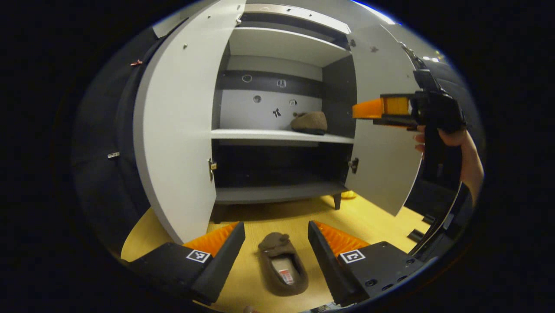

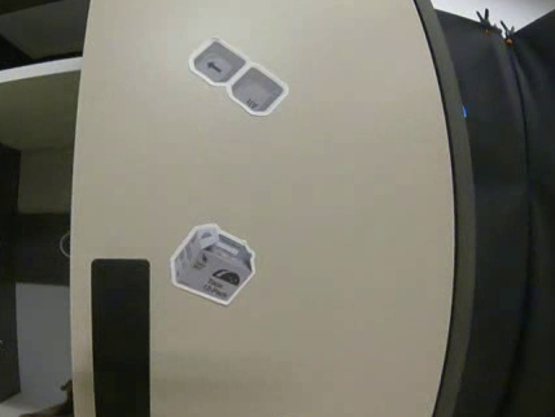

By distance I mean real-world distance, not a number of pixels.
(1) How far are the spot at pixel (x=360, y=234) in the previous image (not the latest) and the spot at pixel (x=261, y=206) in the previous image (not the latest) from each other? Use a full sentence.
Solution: The distance separating the spot at pixel (x=360, y=234) in the previous image (not the latest) and the spot at pixel (x=261, y=206) in the previous image (not the latest) is roughly 40.6 cm.
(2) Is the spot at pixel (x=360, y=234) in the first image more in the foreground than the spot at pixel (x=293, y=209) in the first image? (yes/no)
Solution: Yes
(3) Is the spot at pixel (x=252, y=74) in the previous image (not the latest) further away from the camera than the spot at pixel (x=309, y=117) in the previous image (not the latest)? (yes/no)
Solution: Yes
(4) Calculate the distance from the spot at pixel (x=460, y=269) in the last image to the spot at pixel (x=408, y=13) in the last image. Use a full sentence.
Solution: The distance from the spot at pixel (x=460, y=269) in the last image to the spot at pixel (x=408, y=13) in the last image is 21.8 cm.
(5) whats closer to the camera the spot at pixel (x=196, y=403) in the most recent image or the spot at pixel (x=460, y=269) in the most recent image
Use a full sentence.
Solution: Of the spot at pixel (x=460, y=269) in the most recent image and the spot at pixel (x=196, y=403) in the most recent image, the one nearer the lens is the spot at pixel (x=196, y=403) in the most recent image.
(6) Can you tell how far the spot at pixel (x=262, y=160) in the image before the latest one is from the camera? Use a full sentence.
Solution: The z-distance from the camera to the spot at pixel (x=262, y=160) in the image before the latest one is 64.4 cm.
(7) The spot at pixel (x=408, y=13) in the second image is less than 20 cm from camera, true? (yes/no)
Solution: No
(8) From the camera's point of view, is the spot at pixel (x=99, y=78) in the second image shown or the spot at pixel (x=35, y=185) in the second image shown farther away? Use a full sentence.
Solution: Of the spot at pixel (x=35, y=185) in the second image shown and the spot at pixel (x=99, y=78) in the second image shown, the more remote from the camera is the spot at pixel (x=35, y=185) in the second image shown.
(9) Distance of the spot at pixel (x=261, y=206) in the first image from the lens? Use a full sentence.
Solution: The spot at pixel (x=261, y=206) in the first image sits 52.9 cm from the camera.
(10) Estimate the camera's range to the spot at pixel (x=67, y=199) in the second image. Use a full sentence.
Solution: The spot at pixel (x=67, y=199) in the second image has a depth from the camera of 54.1 cm.
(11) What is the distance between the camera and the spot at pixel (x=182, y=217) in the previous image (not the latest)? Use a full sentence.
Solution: The estimated depth of the spot at pixel (x=182, y=217) in the previous image (not the latest) from the camera is 13.7 cm.
